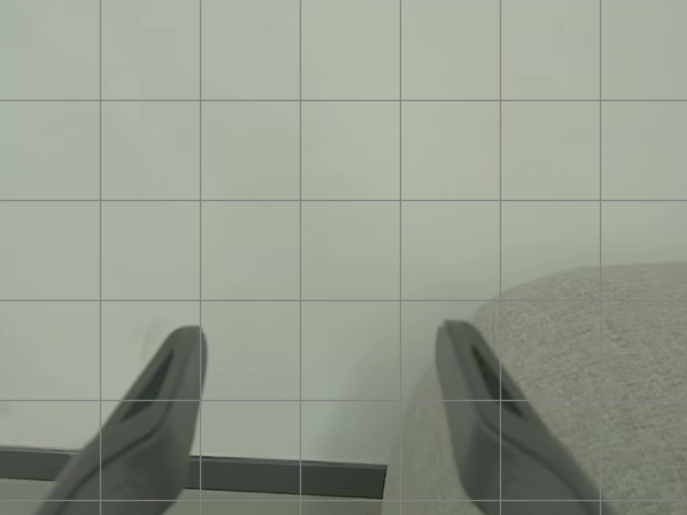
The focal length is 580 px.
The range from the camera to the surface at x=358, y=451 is 512 mm.
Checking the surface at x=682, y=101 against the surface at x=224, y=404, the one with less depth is the surface at x=682, y=101.
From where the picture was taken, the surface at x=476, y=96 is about 351 mm away.
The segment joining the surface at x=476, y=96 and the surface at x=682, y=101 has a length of 112 mm.
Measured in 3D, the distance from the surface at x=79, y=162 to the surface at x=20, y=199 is 57 mm.
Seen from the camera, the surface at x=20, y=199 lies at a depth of 393 mm.
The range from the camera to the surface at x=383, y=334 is 440 mm.
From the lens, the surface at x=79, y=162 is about 378 mm away.
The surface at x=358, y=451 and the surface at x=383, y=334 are 138 mm apart.
